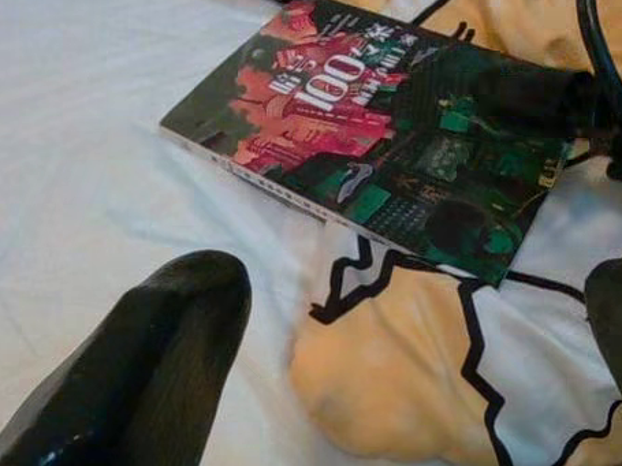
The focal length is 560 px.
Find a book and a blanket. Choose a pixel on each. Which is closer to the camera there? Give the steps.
Book: pixel (343, 110), depth ≈ 30.5 cm
Blanket: pixel (418, 362), depth ≈ 22.4 cm
Compare the depths: 22.4 < 30.5
Answer: blanket
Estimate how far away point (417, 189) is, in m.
0.28
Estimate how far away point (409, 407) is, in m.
0.22
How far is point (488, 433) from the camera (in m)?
0.23
